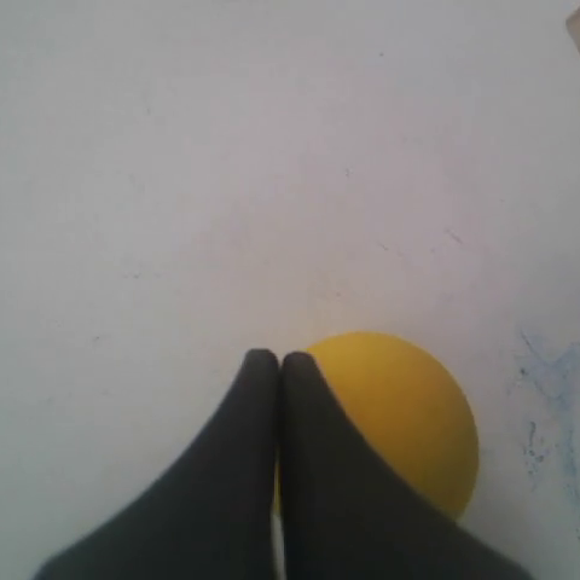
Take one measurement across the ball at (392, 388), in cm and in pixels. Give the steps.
True size ≈ 5.0 cm
Endpoints: (347, 334), (474, 486)
Apparent size = √((474 − 347)² + (486 − 334)²) = 198 px
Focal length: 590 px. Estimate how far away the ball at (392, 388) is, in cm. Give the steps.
Distance from the camera = focal length × true size / apparent size = 590 × 5.0 / 198 = 14.9 cm
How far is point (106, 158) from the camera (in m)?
0.199
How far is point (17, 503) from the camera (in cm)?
18.7
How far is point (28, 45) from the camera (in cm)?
20.0
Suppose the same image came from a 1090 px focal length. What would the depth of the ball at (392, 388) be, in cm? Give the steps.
Distance from the camera = focal length × true size / apparent size = 1090 × 5.0 / 198 = 27.5 cm
